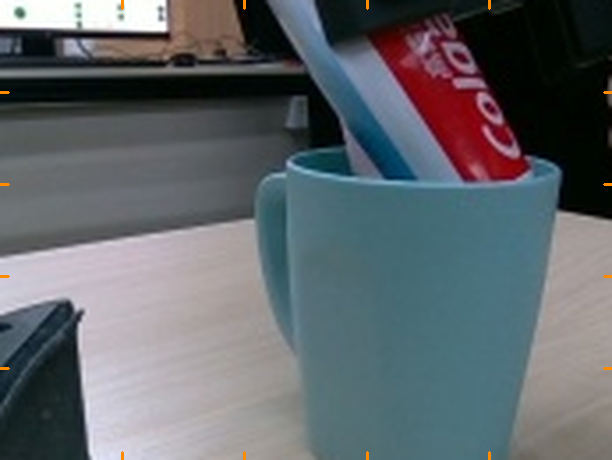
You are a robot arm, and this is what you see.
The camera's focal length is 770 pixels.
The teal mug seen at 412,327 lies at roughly 22 cm from the camera.
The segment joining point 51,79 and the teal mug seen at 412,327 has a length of 107 cm.
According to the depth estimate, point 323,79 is 24 cm from the camera.
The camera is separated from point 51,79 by 118 cm.
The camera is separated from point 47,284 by 45 cm.
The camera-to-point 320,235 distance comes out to 23 cm.
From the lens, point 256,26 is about 176 cm away.
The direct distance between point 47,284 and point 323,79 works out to 28 cm.
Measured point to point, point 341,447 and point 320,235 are 7 cm apart.
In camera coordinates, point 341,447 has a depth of 25 cm.
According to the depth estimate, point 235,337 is 37 cm from the camera.
